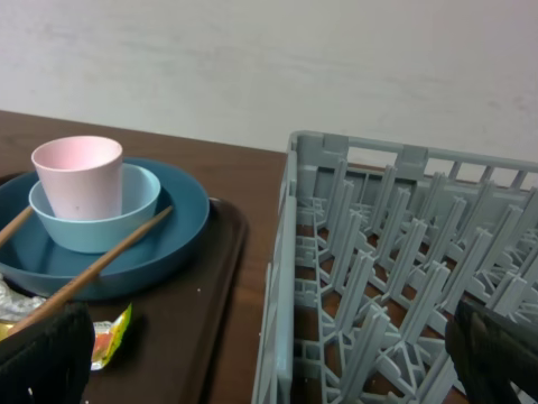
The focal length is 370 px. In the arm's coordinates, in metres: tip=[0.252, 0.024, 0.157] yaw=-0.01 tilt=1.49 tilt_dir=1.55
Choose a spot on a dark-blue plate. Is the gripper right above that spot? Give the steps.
Dark-blue plate: pixel (25, 258)
Spot straight below the gripper: below the picture
Gap right in the picture: about -0.203 m
Gap up in the picture: about 0.189 m
Picture right, in the arm's axes = (cos(yaw), sin(yaw)) = (cos(-0.01), sin(-0.01)) = (1.000, -0.010)
Picture up, in the arm's axes = (-sin(yaw), cos(yaw)) = (0.010, 1.000)
Move = gap right * picture right + gap up * picture up = -0.203 * (1.000, -0.010) + 0.189 * (0.010, 1.000) = (-0.201, 0.191) m
New position = tip + move = (0.252, 0.024) + (-0.201, 0.191) = (0.051, 0.215) m
Length of the move = sqrt((-0.201)^2 + 0.191^2) = 0.277 m
Lined up (within 0.02 m)? 0.277 >= 0.02, so no
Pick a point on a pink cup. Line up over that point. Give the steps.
Pink cup: pixel (90, 172)
Spot straight below the gripper: below the picture
Gap right in the picture: about -0.142 m
Gap up in the picture: about 0.211 m
Picture right, in the arm's axes = (cos(yaw), sin(yaw)) = (cos(-0.01), sin(-0.01)) = (1.000, -0.010)
Picture up, in the arm's axes = (-sin(yaw), cos(yaw)) = (0.010, 1.000)
Move = gap right * picture right + gap up * picture up = -0.142 * (1.000, -0.010) + 0.211 * (0.010, 1.000) = (-0.140, 0.212) m
New position = tip + move = (0.252, 0.024) + (-0.140, 0.212) = (0.112, 0.236) m
Length of the move = sqrt((-0.140)^2 + 0.212^2) = 0.254 m
Lined up already (within 0.02 m)? 0.254 >= 0.02, so no
